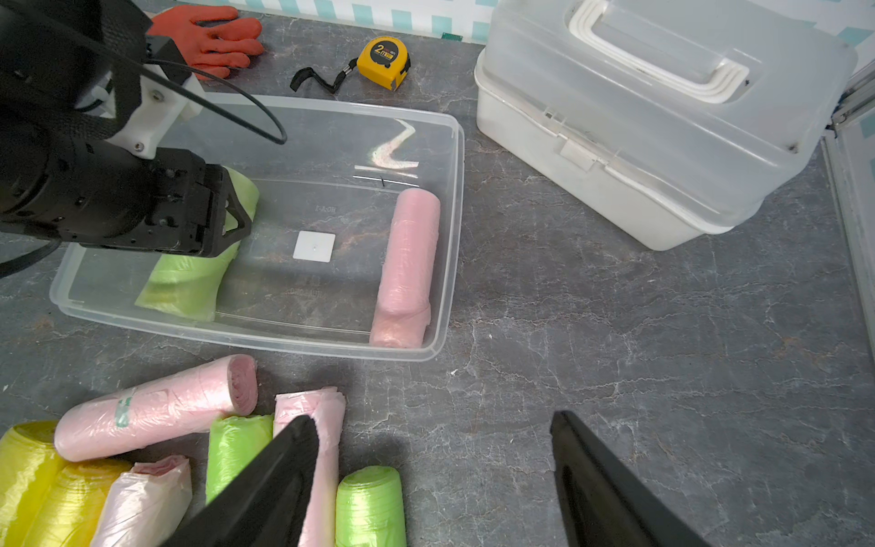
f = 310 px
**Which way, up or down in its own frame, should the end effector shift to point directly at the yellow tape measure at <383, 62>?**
up

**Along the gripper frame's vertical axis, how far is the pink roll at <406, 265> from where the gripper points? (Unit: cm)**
down: 4

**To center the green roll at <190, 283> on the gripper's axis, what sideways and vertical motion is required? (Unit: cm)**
left: 22 and down: 5

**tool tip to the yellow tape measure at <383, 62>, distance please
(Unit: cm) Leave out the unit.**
41

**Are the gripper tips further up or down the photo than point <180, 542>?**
Up.

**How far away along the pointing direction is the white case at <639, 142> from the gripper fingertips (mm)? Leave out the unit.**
207

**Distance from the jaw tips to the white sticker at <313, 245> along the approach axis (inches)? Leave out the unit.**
10

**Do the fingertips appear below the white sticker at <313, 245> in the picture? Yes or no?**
Yes.

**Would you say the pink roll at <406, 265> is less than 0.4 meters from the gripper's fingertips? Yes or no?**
Yes.

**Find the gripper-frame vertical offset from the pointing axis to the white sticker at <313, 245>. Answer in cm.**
down: 4

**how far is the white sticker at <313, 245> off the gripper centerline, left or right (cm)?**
left: 13

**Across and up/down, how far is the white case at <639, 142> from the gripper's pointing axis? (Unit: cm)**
right: 17 and up: 6

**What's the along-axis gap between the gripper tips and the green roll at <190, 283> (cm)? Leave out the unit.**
18

